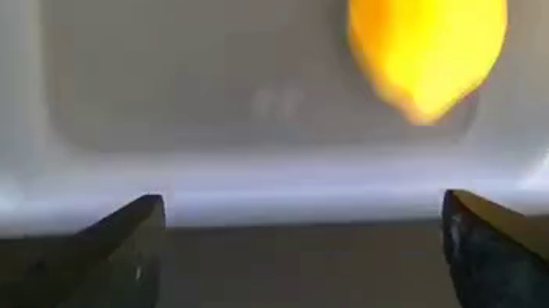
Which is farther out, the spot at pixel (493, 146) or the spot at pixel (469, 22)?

Of the spot at pixel (493, 146) and the spot at pixel (469, 22), the more distant from the viewpoint is the spot at pixel (493, 146).

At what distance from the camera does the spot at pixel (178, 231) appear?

The spot at pixel (178, 231) lies at roughly 20.9cm from the camera.

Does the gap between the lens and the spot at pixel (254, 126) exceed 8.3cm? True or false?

True.

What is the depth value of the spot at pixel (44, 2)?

The spot at pixel (44, 2) lies at roughly 19.5cm from the camera.

